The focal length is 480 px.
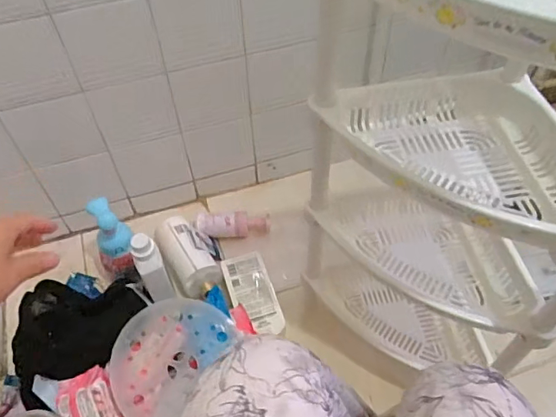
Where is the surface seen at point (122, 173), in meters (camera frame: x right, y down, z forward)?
(-0.350, -0.079, 1.067)

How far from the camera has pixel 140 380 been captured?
2.638 ft

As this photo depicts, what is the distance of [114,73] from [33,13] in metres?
0.165

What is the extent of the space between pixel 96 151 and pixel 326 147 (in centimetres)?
57.6

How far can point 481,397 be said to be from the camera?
415 mm

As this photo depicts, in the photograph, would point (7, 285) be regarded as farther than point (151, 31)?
No

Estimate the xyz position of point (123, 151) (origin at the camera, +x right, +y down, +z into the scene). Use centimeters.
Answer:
(-33.4, -12.2, 102.0)

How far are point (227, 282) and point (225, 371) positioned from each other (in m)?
0.624

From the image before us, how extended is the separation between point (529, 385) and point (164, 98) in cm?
92.2

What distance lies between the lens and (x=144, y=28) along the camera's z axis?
2.689ft

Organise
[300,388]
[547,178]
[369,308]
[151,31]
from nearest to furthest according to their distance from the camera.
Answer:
[300,388] < [547,178] < [151,31] < [369,308]

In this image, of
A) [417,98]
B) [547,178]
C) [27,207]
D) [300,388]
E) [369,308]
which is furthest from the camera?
[27,207]

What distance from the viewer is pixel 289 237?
115.7 centimetres

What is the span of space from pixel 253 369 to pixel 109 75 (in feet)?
2.246

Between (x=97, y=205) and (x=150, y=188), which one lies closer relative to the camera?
(x=97, y=205)

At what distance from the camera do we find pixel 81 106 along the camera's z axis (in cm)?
90.6

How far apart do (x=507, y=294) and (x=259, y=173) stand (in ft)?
2.150

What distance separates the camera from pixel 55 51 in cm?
80.8

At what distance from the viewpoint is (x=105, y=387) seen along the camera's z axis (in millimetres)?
788

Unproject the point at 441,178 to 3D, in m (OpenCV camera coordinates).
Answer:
(0.197, -0.037, 0.583)

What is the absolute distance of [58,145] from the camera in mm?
963

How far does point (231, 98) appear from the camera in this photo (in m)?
1.012

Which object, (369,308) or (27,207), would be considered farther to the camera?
(27,207)
